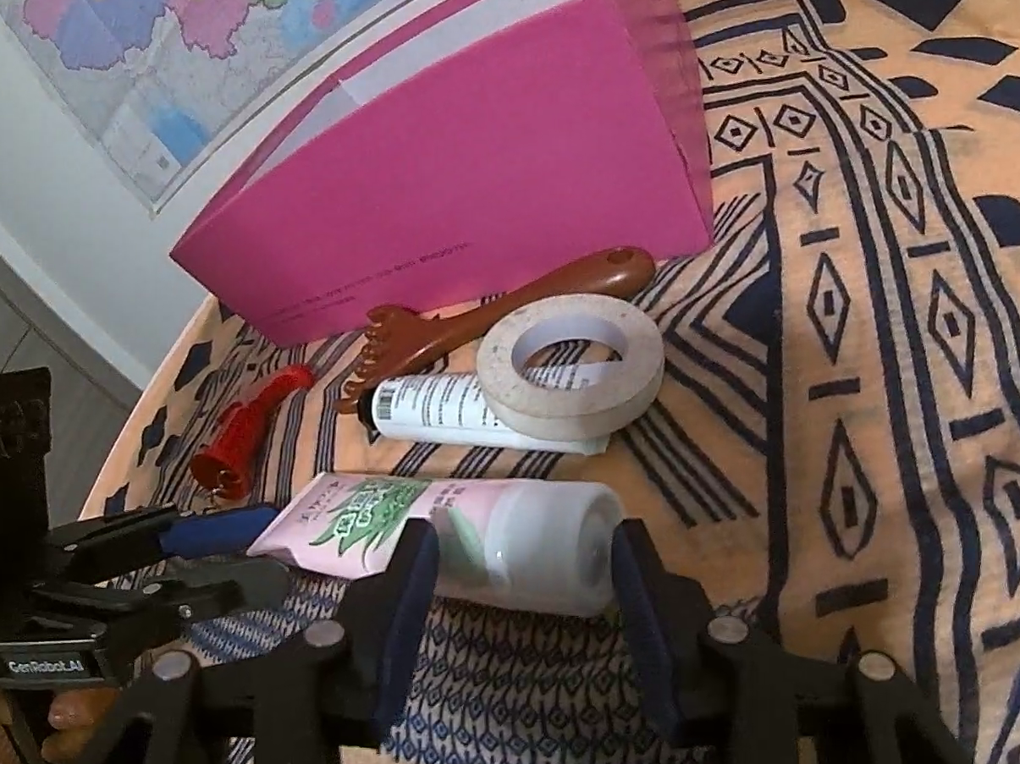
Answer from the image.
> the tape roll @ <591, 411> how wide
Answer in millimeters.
Close to 58 mm.
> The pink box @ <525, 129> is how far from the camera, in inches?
Around 6.2 in.
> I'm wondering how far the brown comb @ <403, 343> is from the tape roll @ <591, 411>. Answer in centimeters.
I get 11.6 cm.
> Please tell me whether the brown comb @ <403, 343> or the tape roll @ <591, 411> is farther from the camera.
The brown comb, it's more distant.
